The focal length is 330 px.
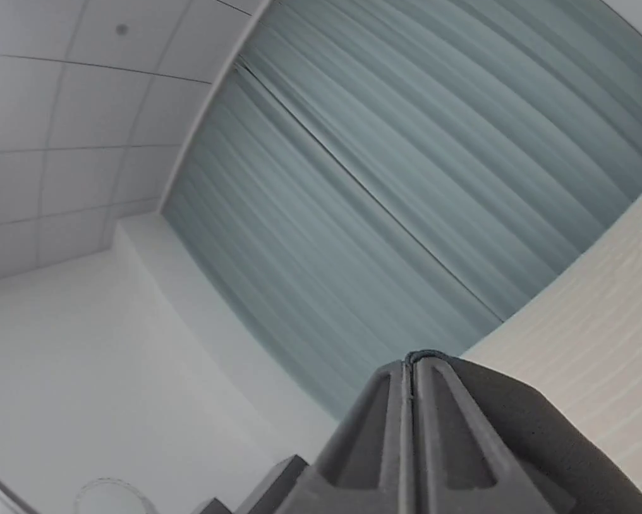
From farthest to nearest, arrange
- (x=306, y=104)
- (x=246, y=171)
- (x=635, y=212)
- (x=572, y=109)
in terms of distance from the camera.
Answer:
(x=246, y=171), (x=306, y=104), (x=572, y=109), (x=635, y=212)

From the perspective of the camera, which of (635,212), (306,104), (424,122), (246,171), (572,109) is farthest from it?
(246,171)

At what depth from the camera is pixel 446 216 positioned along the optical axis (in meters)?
1.730

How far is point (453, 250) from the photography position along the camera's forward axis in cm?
176.5

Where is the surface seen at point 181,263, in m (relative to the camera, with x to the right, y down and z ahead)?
(-1.235, 0.087, 2.919)

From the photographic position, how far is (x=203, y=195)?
9.037ft

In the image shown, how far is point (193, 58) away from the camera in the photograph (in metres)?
2.018

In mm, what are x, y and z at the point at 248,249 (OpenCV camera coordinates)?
(-567, -50, 2617)

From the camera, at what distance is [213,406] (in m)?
2.596

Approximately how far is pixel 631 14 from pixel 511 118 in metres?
0.859

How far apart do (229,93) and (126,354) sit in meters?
2.184

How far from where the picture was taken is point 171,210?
3078mm

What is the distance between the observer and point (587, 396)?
2.000 ft

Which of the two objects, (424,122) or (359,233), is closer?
(424,122)

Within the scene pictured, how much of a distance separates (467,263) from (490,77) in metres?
1.049

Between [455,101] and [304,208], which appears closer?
[455,101]

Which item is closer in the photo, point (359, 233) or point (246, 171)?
point (359, 233)

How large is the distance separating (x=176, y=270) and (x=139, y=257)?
1.092 feet

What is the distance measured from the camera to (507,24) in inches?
48.73

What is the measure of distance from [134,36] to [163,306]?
197.7 cm

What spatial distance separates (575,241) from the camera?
4.546 ft

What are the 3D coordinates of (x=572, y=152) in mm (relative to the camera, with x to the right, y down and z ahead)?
(1255, -492, 1266)

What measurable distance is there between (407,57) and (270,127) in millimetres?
1069
